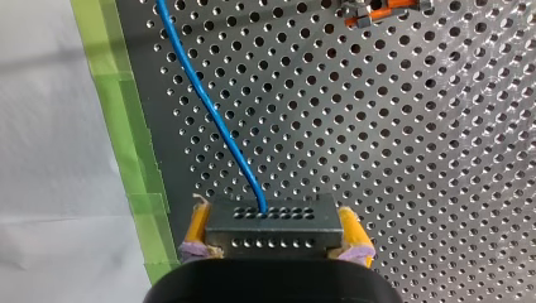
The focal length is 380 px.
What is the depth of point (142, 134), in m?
0.376
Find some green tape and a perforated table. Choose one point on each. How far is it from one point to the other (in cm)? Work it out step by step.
Green tape: pixel (119, 126), depth ≈ 37.5 cm
Perforated table: pixel (391, 157), depth ≈ 36.2 cm
Offset across the image ≈ 26.5 cm
Depth offset = 37.5 - 36.2 = 1.3 cm
Total distance = √(offset across the image² + depth offset²) = √(26.5² + 1.3²) = 26.5 cm
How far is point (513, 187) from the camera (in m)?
0.364
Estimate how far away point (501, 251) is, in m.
0.399
